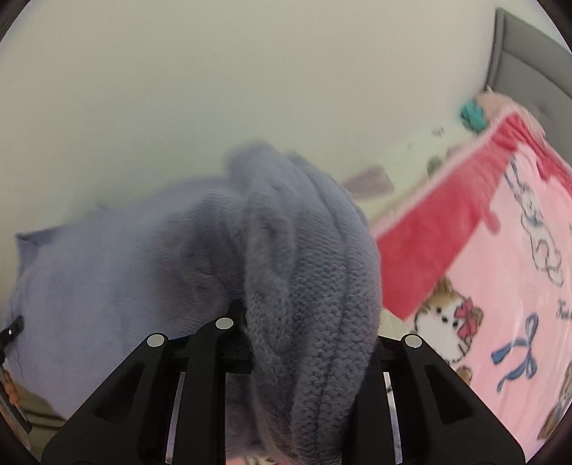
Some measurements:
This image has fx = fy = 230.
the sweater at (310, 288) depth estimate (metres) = 0.071
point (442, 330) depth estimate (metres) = 0.273
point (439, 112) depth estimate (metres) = 0.569
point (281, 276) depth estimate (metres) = 0.075
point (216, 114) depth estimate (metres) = 0.287
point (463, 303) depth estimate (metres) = 0.286
